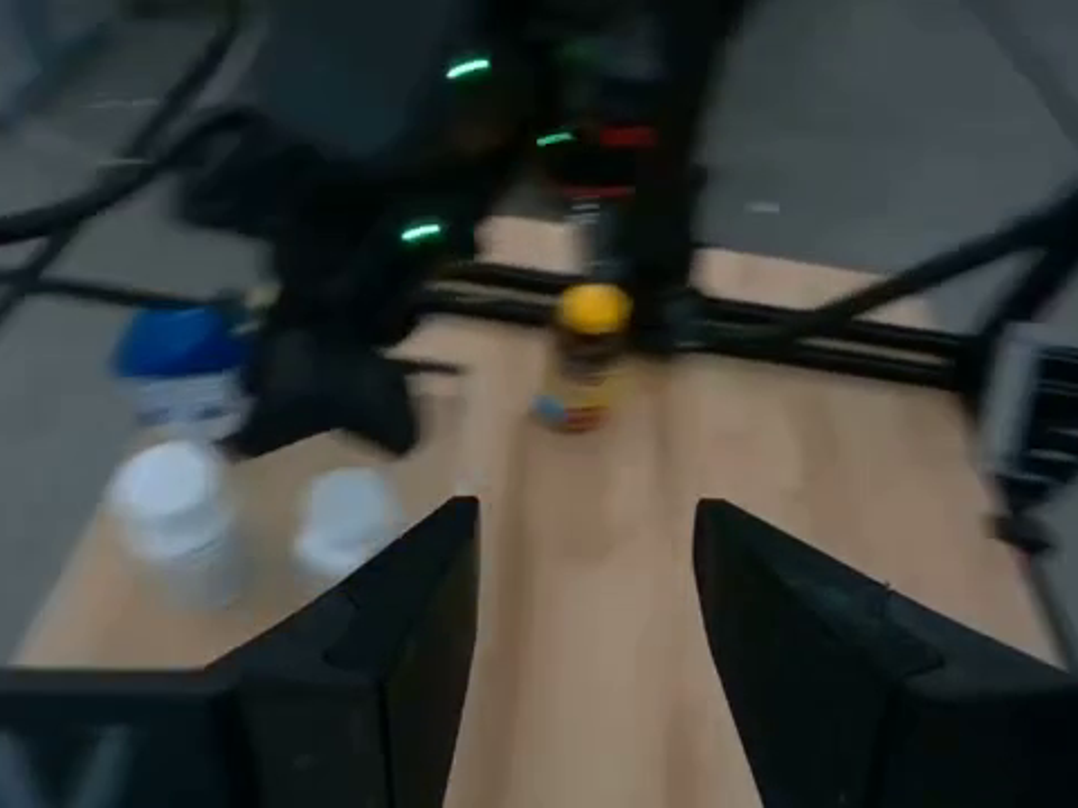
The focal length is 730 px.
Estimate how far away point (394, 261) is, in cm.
28.0
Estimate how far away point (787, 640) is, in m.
0.078
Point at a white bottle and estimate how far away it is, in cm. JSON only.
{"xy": [165, 490], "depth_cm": 33.4}
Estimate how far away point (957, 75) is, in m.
3.503
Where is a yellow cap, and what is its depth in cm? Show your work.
Pixel: (596, 306)
Edge pixels: (558, 309), (629, 309)
Apparent size = 629 - 558 = 71 px
Physical size ~ 6.2 cm
Depth = focal length * physical size / apparent size = 730 * 6.2 / 71 = 63.7 cm
